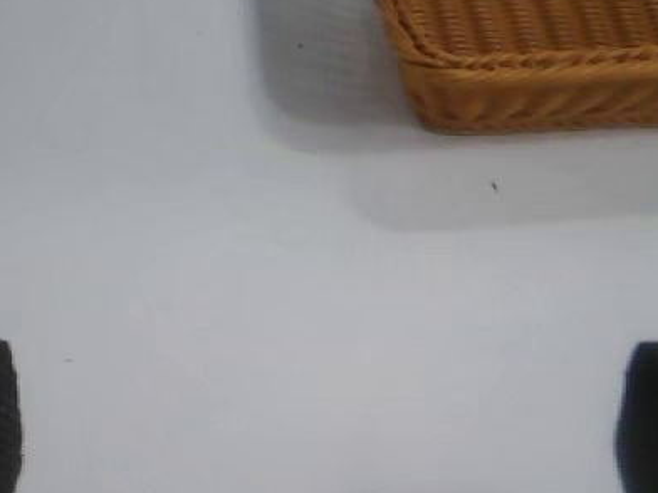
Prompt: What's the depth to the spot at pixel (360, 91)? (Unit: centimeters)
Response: Approximately 44.7 centimeters

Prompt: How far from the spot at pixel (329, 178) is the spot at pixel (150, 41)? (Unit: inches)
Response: Approximately 5.1 inches

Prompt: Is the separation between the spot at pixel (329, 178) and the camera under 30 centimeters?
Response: No

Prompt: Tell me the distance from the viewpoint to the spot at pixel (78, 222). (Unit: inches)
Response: Approximately 15.4 inches

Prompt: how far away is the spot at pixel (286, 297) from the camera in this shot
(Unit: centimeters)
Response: Approximately 37.6 centimeters

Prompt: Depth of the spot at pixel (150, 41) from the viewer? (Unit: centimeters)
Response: Approximately 45.6 centimeters

